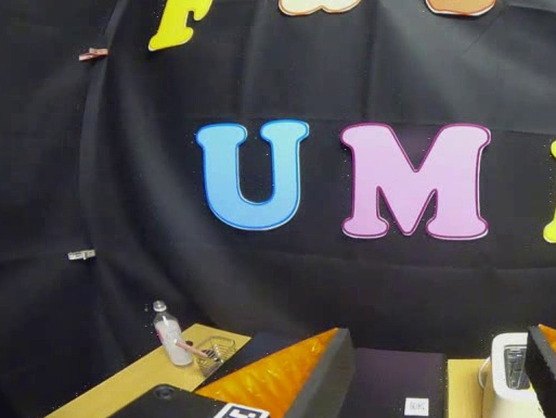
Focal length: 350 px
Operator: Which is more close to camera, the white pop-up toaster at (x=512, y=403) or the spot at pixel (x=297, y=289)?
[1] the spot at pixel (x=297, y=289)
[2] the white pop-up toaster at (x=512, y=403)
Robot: [2] the white pop-up toaster at (x=512, y=403)
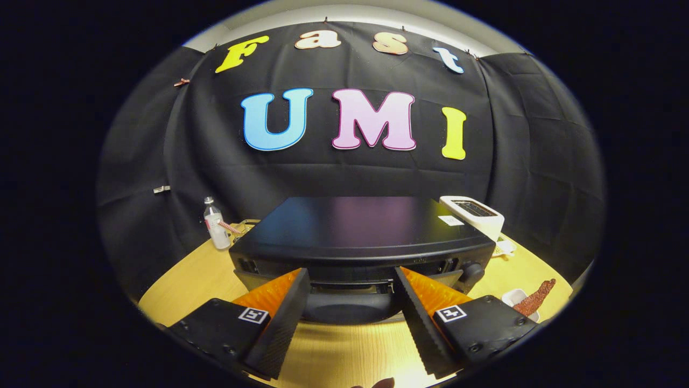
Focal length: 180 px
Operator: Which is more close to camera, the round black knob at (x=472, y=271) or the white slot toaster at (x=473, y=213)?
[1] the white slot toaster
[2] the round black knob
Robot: [2] the round black knob
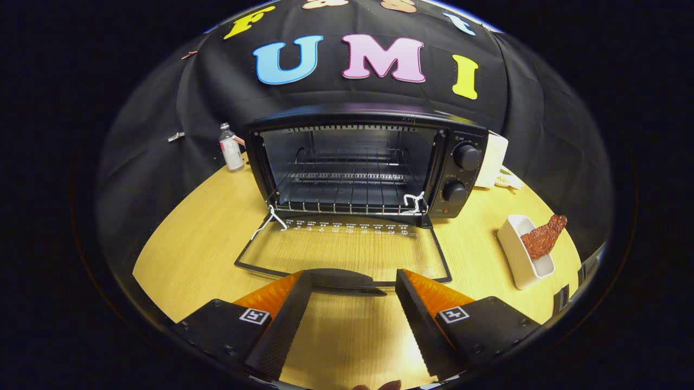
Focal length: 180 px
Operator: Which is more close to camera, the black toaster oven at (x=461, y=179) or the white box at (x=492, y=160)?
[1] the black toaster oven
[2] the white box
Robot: [1] the black toaster oven
